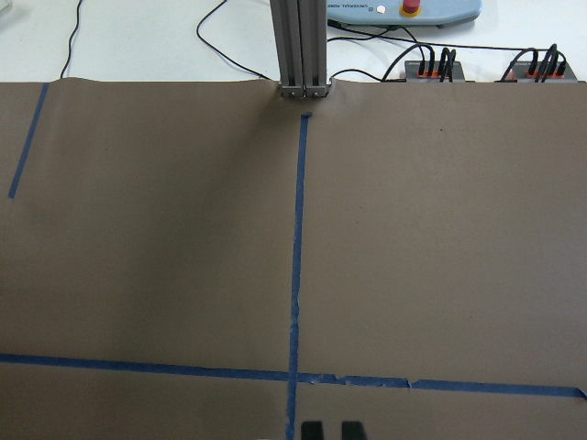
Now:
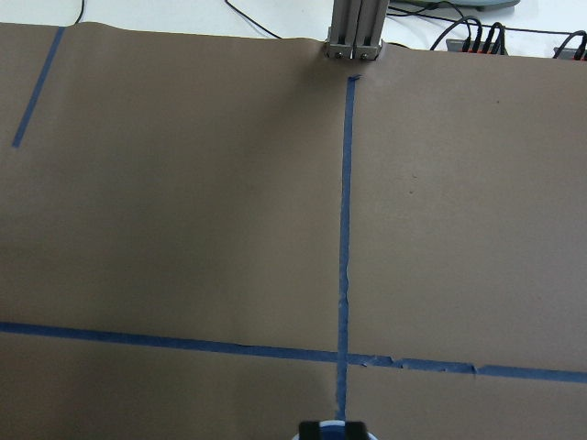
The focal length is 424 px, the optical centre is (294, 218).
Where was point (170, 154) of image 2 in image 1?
[143, 198]
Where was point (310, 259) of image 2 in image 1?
[265, 289]
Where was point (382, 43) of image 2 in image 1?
[330, 81]
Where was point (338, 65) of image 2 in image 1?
[292, 104]
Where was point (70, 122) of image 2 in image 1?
[56, 173]
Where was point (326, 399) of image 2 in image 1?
[278, 413]
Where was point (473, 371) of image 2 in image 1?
[408, 386]
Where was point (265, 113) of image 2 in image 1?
[226, 154]
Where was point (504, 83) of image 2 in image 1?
[448, 111]
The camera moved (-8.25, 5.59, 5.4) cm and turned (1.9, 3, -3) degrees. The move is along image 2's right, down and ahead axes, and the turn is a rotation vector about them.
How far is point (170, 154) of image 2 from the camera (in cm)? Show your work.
Same point in image 1: (143, 198)
Lens distortion: small
Without the rotation = (143, 198) rotated by (-1.9, -3, 3) degrees = (119, 203)
Parallax in x = 119 − 170 = -51 px
Pixels from centre = 119 − 294 = -175 px
Depth = (focal length × move right − pixels from centre × move ahead) / parallax = (424 × (-8.25) − (-175) × 5.4) / (-51) = (-3498 − (-945)) / (-51) = -2553 / (-51) = 50.1 cm
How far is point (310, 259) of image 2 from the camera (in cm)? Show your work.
Same point in image 1: (265, 289)
Lens distortion: small
Without the rotation = (265, 289) rotated by (-1.9, -3, 3) degrees = (238, 302)
Parallax in x = 238 − 310 = -72 px
Pixels from centre = 238 − 294 = -56 px
Depth = (focal length × move right − pixels from centre × move ahead) / parallax = (424 × (-8.25) − (-56) × 5.4) / (-72) = (-3498 − (-302.4)) / (-72) = -3195.6 / (-72) = 44.4 cm
